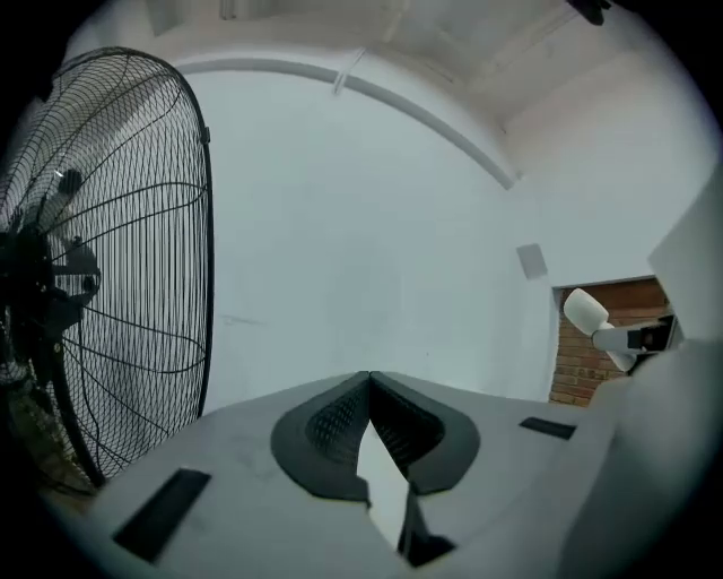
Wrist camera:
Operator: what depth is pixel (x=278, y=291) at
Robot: 37.1 centimeters.
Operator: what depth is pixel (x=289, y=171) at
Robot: 39.8 centimeters.
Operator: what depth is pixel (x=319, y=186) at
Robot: 42.5 centimeters.
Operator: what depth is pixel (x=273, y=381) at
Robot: 34.7 centimeters.
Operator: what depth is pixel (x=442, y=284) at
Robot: 55.1 centimeters.
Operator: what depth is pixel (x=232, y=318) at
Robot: 32.7 centimeters.
